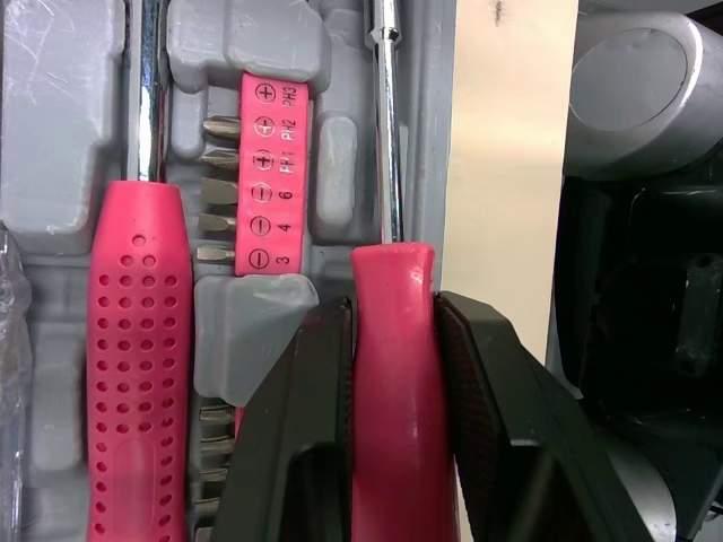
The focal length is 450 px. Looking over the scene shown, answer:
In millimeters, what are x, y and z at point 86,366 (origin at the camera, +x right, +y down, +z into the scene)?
(-63, 22, 101)

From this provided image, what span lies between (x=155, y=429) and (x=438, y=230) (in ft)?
0.269

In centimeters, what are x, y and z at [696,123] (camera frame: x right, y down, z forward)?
(15.4, -6.8, 20.2)

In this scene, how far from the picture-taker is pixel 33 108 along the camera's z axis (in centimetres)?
8.9

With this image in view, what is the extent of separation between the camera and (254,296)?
10.0 centimetres

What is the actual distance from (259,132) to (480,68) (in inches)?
2.85

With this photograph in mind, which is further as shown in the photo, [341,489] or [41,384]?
[41,384]

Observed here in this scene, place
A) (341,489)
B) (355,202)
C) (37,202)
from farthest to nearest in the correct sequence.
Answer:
1. (355,202)
2. (37,202)
3. (341,489)

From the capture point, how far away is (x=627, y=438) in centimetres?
23.3

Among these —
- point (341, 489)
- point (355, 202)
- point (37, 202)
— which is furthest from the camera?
point (355, 202)

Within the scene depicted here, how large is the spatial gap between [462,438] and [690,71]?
210mm

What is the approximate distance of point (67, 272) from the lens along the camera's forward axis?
0.099 meters

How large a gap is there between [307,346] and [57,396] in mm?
67

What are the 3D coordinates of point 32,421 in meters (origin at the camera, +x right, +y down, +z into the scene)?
(-0.073, 0.033, 0.097)

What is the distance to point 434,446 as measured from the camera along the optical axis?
0.080 m

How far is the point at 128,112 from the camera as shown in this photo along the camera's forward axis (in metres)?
0.098

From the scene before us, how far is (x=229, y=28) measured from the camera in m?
0.097

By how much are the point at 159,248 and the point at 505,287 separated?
4.05 inches

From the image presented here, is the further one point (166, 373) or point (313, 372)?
point (166, 373)

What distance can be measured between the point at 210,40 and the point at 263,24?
12 millimetres

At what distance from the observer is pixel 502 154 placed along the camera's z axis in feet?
0.459

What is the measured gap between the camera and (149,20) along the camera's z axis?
3.81 inches
